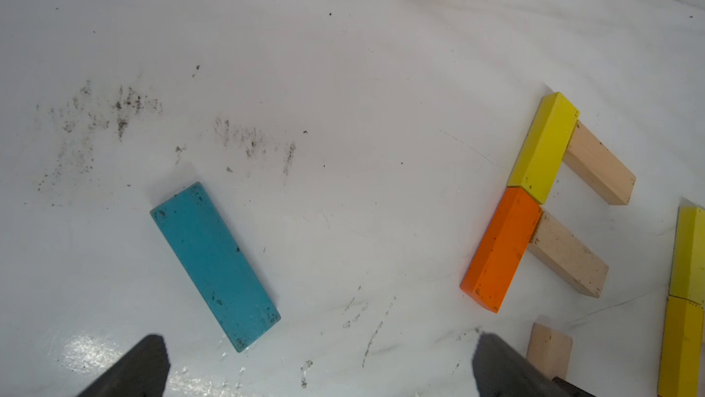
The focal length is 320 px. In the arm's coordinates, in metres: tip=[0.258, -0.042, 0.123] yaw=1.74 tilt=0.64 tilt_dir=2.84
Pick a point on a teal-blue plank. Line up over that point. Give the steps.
Teal-blue plank: at (190, 223)
Where the gripper would land: (264, 274)
Offset right in the picture ≈ -0.043 m
Offset up in the picture ≈ 0.031 m
Picture right, in the arm's axes = (cos(yaw), sin(yaw)) = (cos(1.74), sin(1.74)) = (-0.168, 0.986)
Picture up, in the arm's axes = (-sin(yaw), cos(yaw)) = (-0.986, -0.168)
Move = offset right × picture right + offset up × picture up = -0.043 × (-0.168, 0.986) + 0.031 × (-0.986, -0.168) = (-0.023, -0.048) m
Goal = tip + move = (0.258, -0.042) + (-0.023, -0.048) = (0.235, -0.090) m
Distance to move = √((-0.023)² + (-0.048)²) = 0.053 m
Lined up to begin with (within 0.02 m)? 0.053 ≥ 0.02, so no
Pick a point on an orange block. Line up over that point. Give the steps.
Orange block: at (497, 258)
Where the gripper would land: (264, 274)
Offset right in the picture ≈ 0.172 m
Offset up in the picture ≈ 0.002 m
Picture right, in the arm's axes = (cos(yaw), sin(yaw)) = (cos(1.74), sin(1.74)) = (-0.168, 0.986)
Picture up, in the arm's axes = (-sin(yaw), cos(yaw)) = (-0.986, -0.168)
Move = offset right × picture right + offset up × picture up = 0.172 × (-0.168, 0.986) + 0.002 × (-0.986, -0.168) = (-0.031, 0.169) m
Goal = tip + move = (0.258, -0.042) + (-0.031, 0.169) = (0.227, 0.127) m
Distance to move = √((-0.031)² + 0.169²) = 0.172 m
Lined up to begin with (within 0.02 m)? 0.172 ≥ 0.02, so no
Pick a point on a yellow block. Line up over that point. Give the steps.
Yellow block: at (535, 170)
Where the gripper would land: (264, 274)
Offset right in the picture ≈ 0.215 m
Offset up in the picture ≈ 0.066 m
Picture right, in the arm's axes = (cos(yaw), sin(yaw)) = (cos(1.74), sin(1.74)) = (-0.168, 0.986)
Picture up, in the arm's axes = (-sin(yaw), cos(yaw)) = (-0.986, -0.168)
Move = offset right × picture right + offset up × picture up = 0.215 × (-0.168, 0.986) + 0.066 × (-0.986, -0.168) = (-0.101, 0.201) m
Goal = tip + move = (0.258, -0.042) + (-0.101, 0.201) = (0.157, 0.159) m
Distance to move = √((-0.101)² + 0.201²) = 0.225 m
Lined up to begin with (within 0.02 m)? 0.225 ≥ 0.02, so no
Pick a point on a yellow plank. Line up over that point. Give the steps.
Yellow plank: at (696, 222)
Where the gripper would land: (264, 274)
Offset right in the picture ≈ 0.433 m
Offset up in the picture ≈ 0.021 m
Picture right, in the arm's axes = (cos(yaw), sin(yaw)) = (cos(1.74), sin(1.74)) = (-0.168, 0.986)
Picture up, in the arm's axes = (-sin(yaw), cos(yaw)) = (-0.986, -0.168)
Move = offset right × picture right + offset up × picture up = 0.433 × (-0.168, 0.986) + 0.021 × (-0.986, -0.168) = (-0.093, 0.423) m
Goal = tip + move = (0.258, -0.042) + (-0.093, 0.423) = (0.165, 0.381) m
Distance to move = √((-0.093)² + 0.423²) = 0.433 m
Lined up to begin with (within 0.02 m)? 0.433 ≥ 0.02, so no
